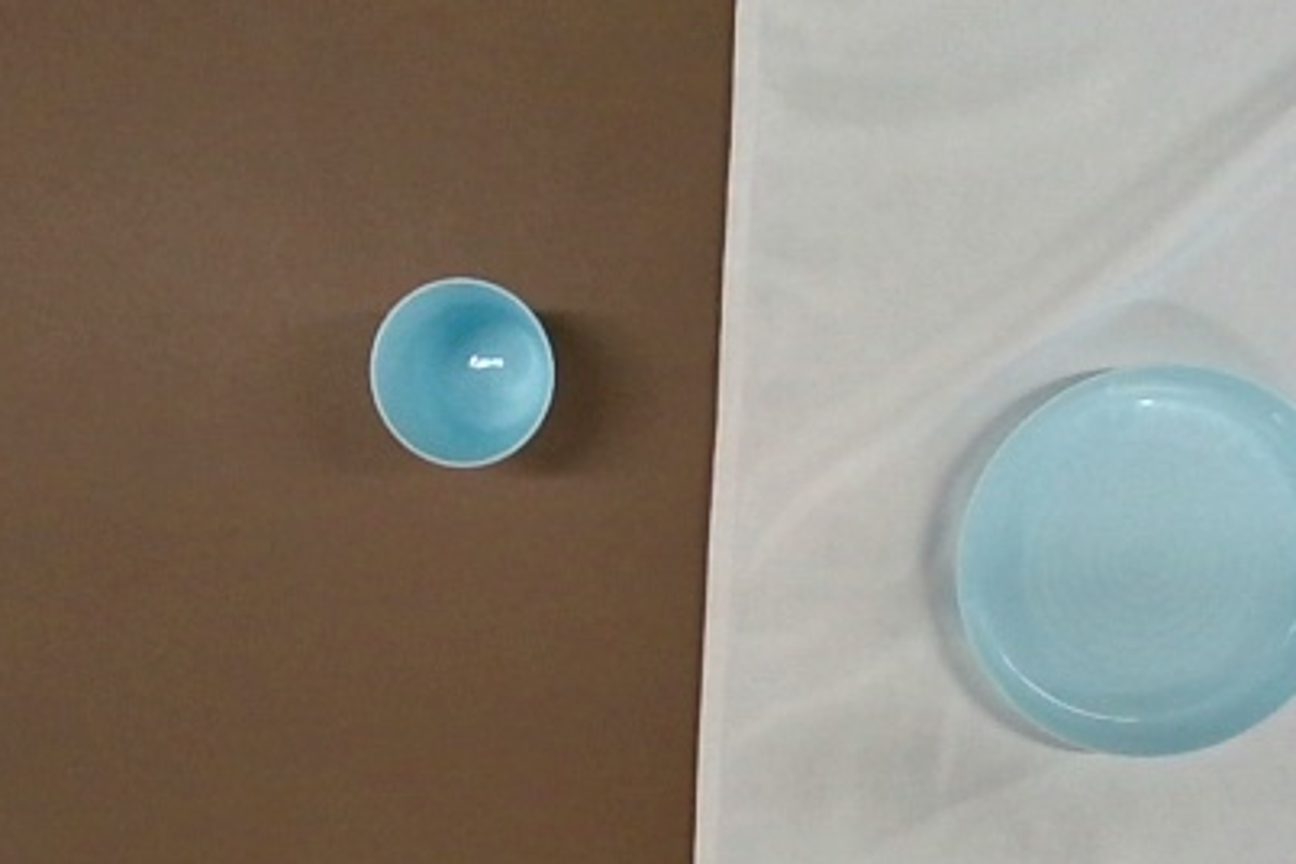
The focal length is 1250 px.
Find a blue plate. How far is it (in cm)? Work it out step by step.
Pixel: (1152, 556)
Endpoints: (1155, 365), (1155, 752)
Size in pixels = 752 - 365 = 387 px
Actual size ≈ 18.5 cm
Distance from the camera = focal length * actual size / size in pixels = 1250 * 18.5 / 387 = 59.8 cm
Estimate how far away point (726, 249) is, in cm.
58.2
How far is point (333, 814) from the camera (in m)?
0.633
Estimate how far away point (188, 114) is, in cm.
58.3
